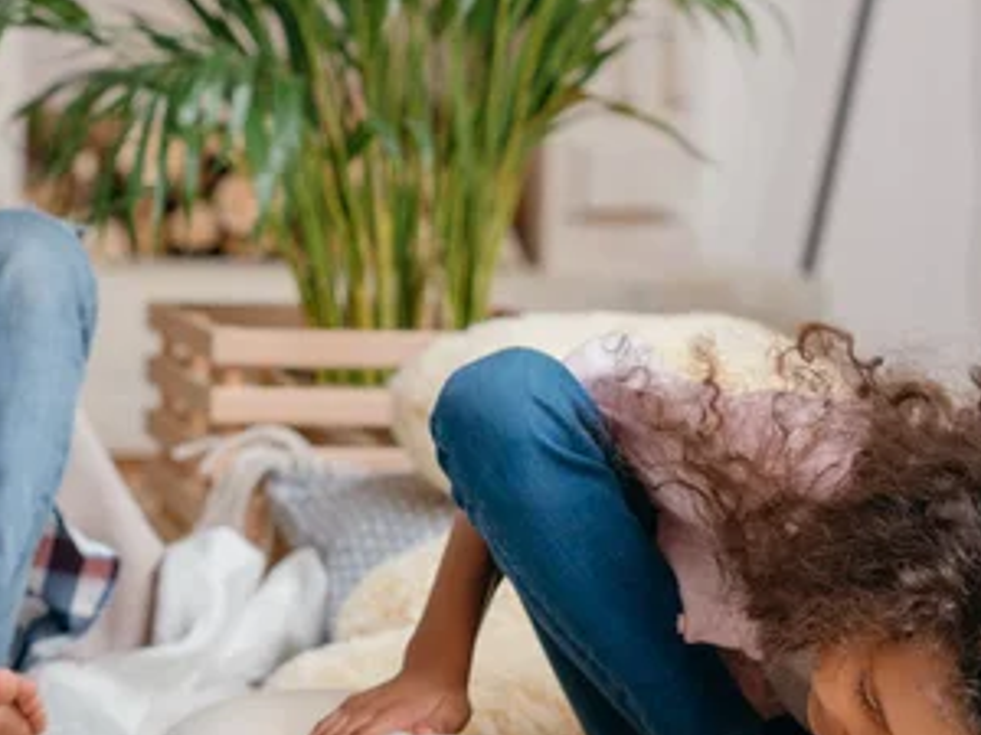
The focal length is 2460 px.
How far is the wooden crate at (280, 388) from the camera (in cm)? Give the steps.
Edge pixels: (155, 337), (434, 337)
Physical size ≈ 27.1 cm
Apparent size = 434 − 155 = 279 px
Distance from the camera = focal length × physical size / apparent size = 2460 × 27.1 / 279 = 238.9 cm
